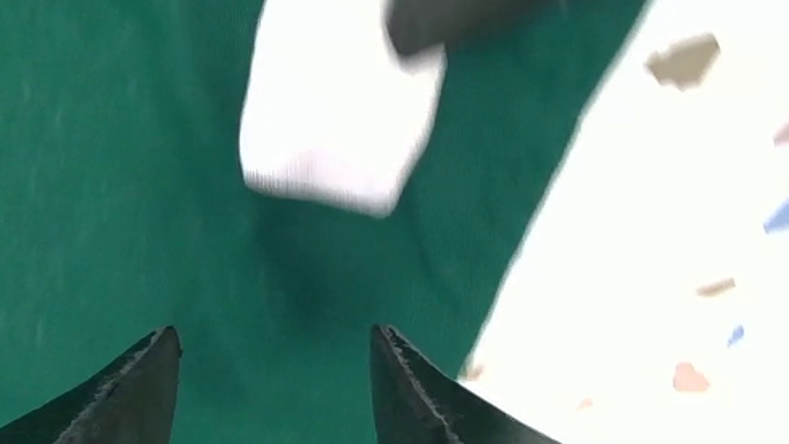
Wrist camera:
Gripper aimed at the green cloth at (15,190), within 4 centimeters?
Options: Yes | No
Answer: No
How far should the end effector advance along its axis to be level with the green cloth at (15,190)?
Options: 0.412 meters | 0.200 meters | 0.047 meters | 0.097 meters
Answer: 0.047 meters
